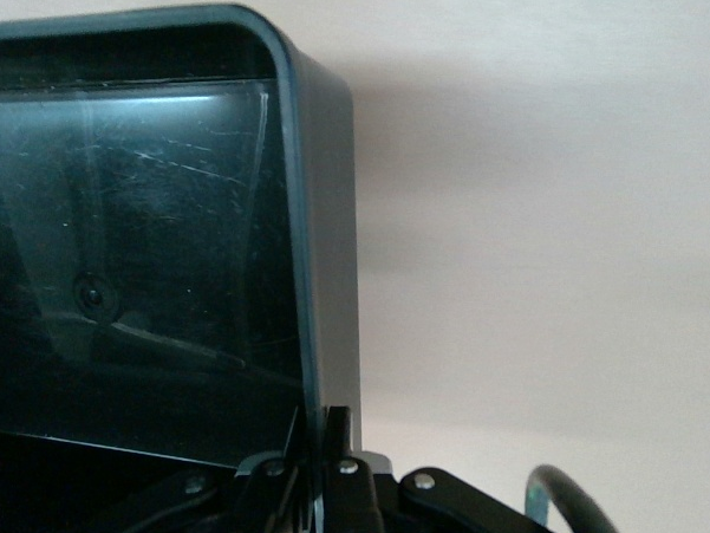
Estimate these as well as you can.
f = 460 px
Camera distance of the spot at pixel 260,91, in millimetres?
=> 188 mm
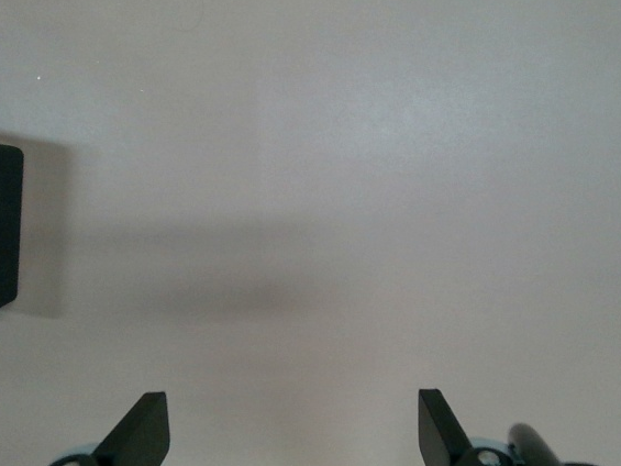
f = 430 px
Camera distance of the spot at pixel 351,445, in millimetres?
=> 636 mm
